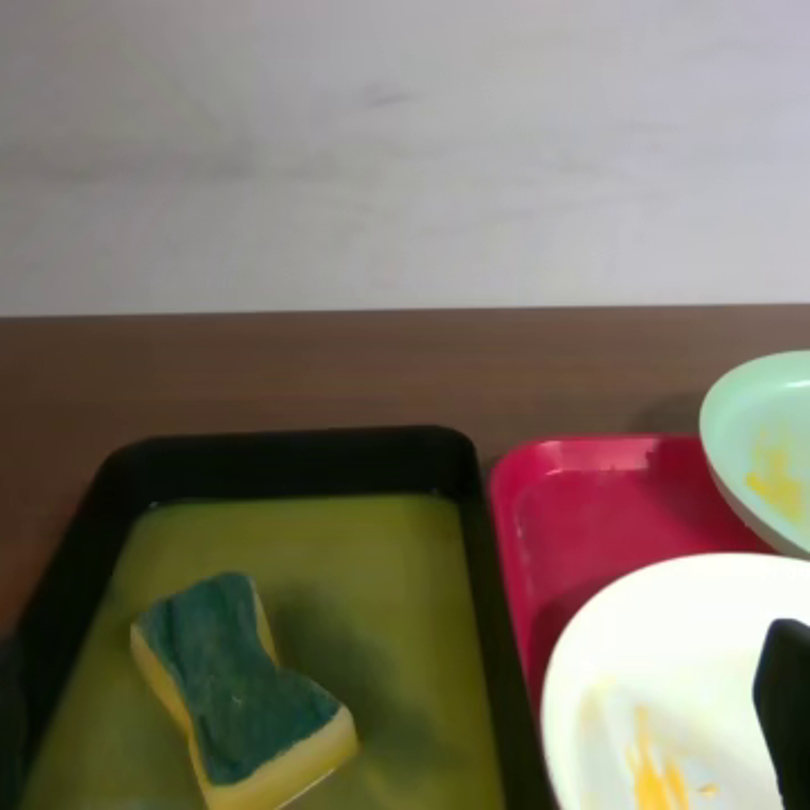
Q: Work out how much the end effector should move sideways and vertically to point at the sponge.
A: 4.5 cm to the left; 13.2 cm down
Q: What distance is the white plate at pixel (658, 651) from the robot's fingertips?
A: About 23.4 cm
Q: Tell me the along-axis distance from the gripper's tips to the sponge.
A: About 10.1 cm
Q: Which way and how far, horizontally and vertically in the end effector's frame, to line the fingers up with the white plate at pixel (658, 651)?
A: 10.3 cm to the right; 14.6 cm down
